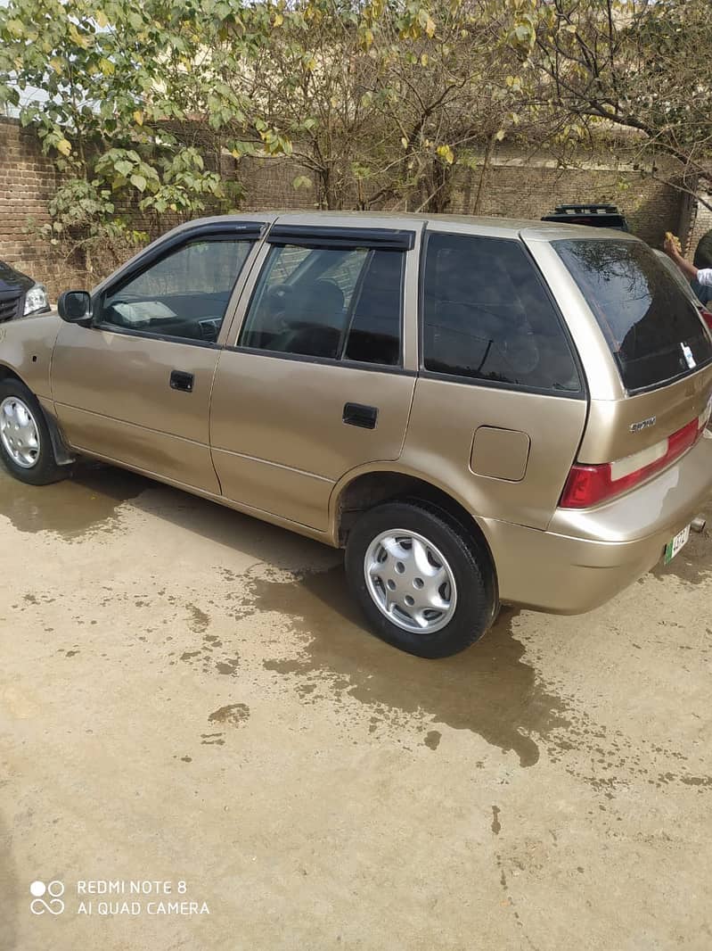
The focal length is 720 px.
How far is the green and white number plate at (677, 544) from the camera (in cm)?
303.5
